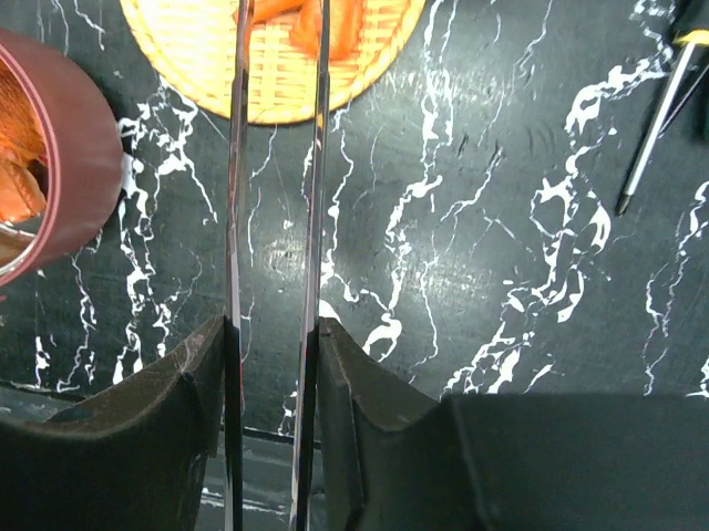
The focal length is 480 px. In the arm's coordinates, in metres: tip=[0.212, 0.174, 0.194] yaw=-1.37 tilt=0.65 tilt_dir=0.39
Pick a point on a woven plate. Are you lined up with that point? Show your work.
Woven plate: pixel (182, 28)
Spot straight below the gripper: (317, 236)
Offset right in the image ≈ -0.081 m
Offset up in the image ≈ 0.126 m
Image right, in the arm's axes = (cos(yaw), sin(yaw)) = (cos(-1.37), sin(-1.37)) = (0.199, -0.980)
Image up, in the arm's axes = (-sin(yaw), cos(yaw)) = (0.980, 0.199)
Move = offset right * image right + offset up * image up = -0.081 * (0.199, -0.980) + 0.126 * (0.980, 0.199) = (0.107, 0.104) m
New position = tip + move = (0.212, 0.174) + (0.107, 0.104) = (0.319, 0.278) m
Distance to move = sqrt(0.107^2 + 0.104^2) = 0.149 m
Lined up (within 0.02 m)? 0.149 >= 0.02, so no
